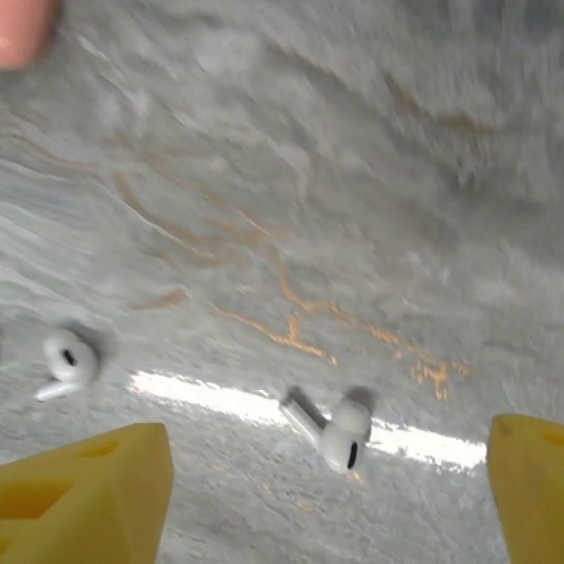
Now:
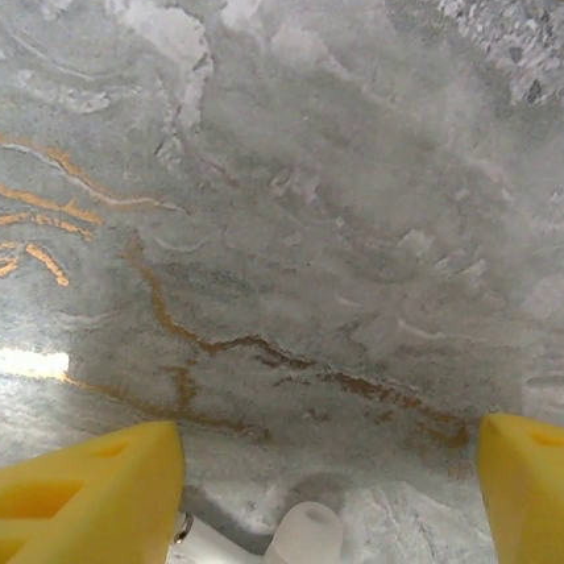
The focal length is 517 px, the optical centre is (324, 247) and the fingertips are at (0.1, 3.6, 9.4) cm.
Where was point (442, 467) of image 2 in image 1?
[432, 391]
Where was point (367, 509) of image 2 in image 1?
[388, 412]
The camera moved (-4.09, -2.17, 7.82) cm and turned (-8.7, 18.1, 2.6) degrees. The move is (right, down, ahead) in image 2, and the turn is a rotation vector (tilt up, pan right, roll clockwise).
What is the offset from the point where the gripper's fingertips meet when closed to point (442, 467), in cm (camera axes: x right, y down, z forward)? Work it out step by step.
Same point in image 1: (432, 391)
Lens distortion: small
Without the rotation = (432, 391) rotated by (8.7, -18.1, -2.6) degrees = (270, 306)
Parallax in x = 270 - 442 = -172 px
Pixels from centre = 270 - 324 = -54 px
Depth = (focal length * move right - pixels from centre * move ahead) / parallax = (517 * (-4.09) - (-54) * 7.82) / (-172) = (-2114.53 - (-422.28)) / (-172) = -1692.25 / (-172) = 9.8 cm
Right of the camera = (x - centre x) * depth / focal length = (442 - 324) * 9.8 / 517 = 2.2 cm
Down from the camera = (y - centre y) * depth / focal length = (467 - 247) * 9.8 / 517 = 4.2 cm
Offset = (right, down, depth) - fingertips = (2.2, 4.2, 9.8) - (0.1, 3.6, 9.4) = (2.1, 0.6, 0.4) cm
Would closing now pinch that exact spot? maybe
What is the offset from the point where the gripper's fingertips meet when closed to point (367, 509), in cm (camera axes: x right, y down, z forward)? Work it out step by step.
Same point in image 1: (388, 412)
Lens distortion: small
Without the rotation = (388, 412) rotated by (8.7, -18.1, -2.6) degrees = (229, 330)
Parallax in y = 330 - 509 = -179 px
Pixels from centre = 330 - 247 = 83 px
Depth = (focal length * move down - pixels from centre * move ahead) / parallax = (517 * (-2.17) - 83 * 7.82) / (-179) = (-1121.89 - 649.06) / (-179) = -1770.95 / (-179) = 9.9 cm
Right of the camera = (x - centre x) * depth / focal length = (367 - 324) * 9.9 / 517 = 0.8 cm
Down from the camera = (y - centre y) * depth / focal length = (509 - 247) * 9.9 / 517 = 5.0 cm
Offset = (right, down, depth) - fingertips = (0.8, 5.0, 9.9) - (0.1, 3.6, 9.4) = (0.7, 1.4, 0.5) cm
Would closing now pinch that exact spot? maybe
